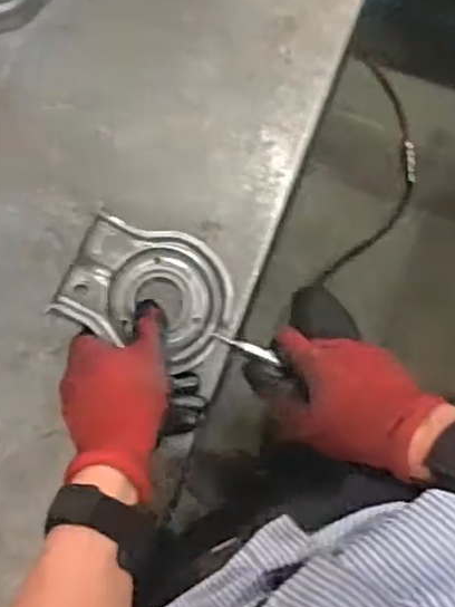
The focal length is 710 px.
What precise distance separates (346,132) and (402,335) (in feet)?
1.262

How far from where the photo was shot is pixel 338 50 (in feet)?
1.756

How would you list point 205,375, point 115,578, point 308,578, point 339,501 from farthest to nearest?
point 205,375
point 339,501
point 115,578
point 308,578

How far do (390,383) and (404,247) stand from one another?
83.9 cm

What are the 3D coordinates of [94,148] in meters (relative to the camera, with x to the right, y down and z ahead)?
(-0.106, -0.122, 0.558)

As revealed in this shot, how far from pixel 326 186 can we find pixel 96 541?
3.442 ft

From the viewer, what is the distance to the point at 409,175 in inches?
50.04

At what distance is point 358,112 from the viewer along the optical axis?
1.300 meters

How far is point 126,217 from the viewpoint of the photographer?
21.70 inches

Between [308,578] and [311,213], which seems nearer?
[308,578]

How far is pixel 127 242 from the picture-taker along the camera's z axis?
1.776 feet

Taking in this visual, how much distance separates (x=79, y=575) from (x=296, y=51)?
1.293ft

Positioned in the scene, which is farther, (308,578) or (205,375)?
(205,375)

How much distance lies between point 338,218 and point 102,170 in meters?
0.827

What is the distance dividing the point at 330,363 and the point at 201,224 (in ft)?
0.478

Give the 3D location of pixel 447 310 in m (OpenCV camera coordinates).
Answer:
(0.390, 0.013, 1.279)

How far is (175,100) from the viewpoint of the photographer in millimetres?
553

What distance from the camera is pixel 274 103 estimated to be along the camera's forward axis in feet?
1.772

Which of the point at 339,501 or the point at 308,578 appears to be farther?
the point at 339,501

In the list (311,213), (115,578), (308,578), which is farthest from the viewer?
(311,213)

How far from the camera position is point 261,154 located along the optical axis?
540mm

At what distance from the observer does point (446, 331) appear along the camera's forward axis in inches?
50.18

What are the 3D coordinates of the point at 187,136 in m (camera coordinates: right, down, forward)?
(-0.031, -0.130, 0.552)
